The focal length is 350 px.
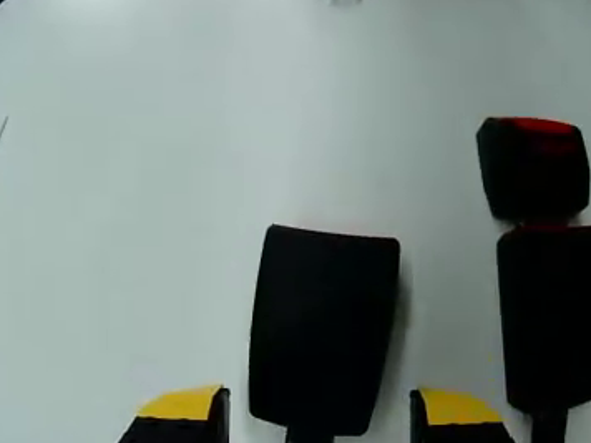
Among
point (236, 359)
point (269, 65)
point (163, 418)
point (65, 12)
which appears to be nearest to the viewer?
point (163, 418)

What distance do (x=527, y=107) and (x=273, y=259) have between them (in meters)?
0.160

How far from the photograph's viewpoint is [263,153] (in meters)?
0.174

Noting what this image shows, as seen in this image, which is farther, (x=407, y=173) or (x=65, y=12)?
(x=65, y=12)

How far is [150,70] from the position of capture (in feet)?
0.696

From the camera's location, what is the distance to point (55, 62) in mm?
251

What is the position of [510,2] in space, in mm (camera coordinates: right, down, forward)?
(154, -161, 184)

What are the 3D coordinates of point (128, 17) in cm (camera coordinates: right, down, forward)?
(-14.8, -17.7, 24.5)

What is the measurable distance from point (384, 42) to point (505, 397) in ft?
0.651

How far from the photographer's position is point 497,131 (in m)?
0.129

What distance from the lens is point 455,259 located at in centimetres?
14.1

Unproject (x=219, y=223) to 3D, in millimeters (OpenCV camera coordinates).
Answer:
(-36, 1, 166)

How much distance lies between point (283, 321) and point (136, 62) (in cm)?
21.2

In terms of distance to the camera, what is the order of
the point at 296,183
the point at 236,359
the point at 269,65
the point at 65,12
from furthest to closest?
1. the point at 65,12
2. the point at 269,65
3. the point at 296,183
4. the point at 236,359

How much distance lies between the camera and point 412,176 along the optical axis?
0.513 ft

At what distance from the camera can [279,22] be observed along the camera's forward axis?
20.5 centimetres

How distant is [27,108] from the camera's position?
0.237m

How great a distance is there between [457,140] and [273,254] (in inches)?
4.24

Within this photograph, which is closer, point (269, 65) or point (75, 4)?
point (269, 65)

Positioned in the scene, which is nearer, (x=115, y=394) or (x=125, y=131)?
(x=115, y=394)

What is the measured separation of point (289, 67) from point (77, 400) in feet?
0.740

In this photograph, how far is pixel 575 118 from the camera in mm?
150

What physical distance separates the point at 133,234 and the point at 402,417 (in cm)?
15.6
